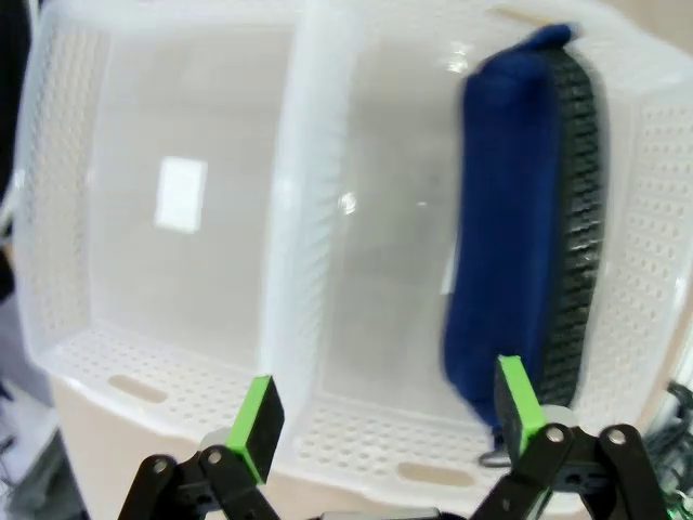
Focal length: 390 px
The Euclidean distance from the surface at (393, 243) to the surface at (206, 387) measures 16.8 centimetres.
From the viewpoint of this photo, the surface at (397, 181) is 23.8 centimetres away.
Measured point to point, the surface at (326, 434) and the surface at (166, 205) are 19.9 centimetres apart.
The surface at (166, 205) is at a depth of 26.5 centimetres.
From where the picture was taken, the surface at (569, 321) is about 14.6 centimetres away.
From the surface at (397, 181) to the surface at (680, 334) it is 25.6 centimetres.
